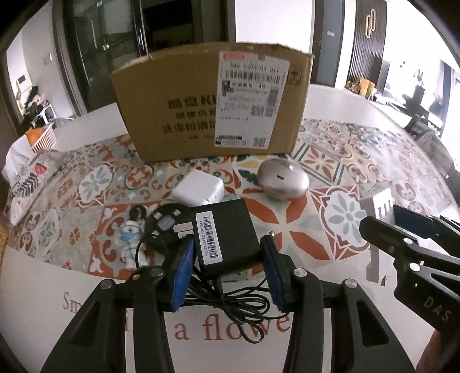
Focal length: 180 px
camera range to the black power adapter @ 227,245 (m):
0.109
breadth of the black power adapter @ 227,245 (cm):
4.0
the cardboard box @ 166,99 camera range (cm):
17.0
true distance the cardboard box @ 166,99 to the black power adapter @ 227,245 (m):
0.168
